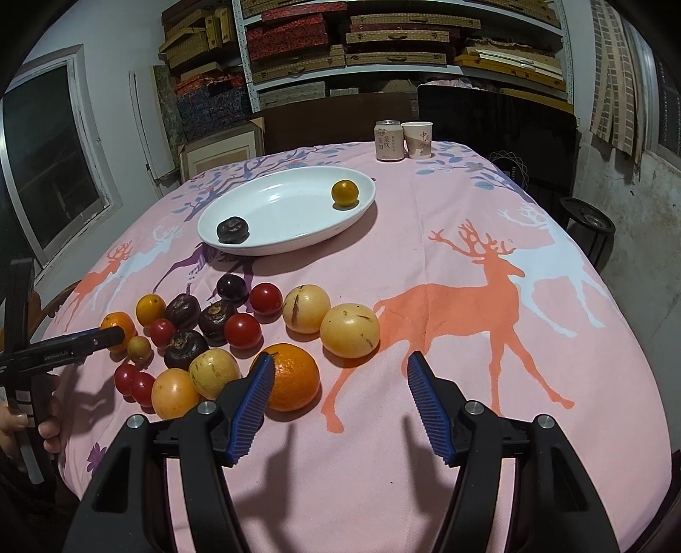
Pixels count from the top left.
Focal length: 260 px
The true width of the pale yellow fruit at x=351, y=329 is 42 mm.
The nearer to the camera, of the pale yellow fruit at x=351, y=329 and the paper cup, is the pale yellow fruit.
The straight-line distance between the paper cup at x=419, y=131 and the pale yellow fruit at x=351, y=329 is 504 mm.
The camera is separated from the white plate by 383 mm.
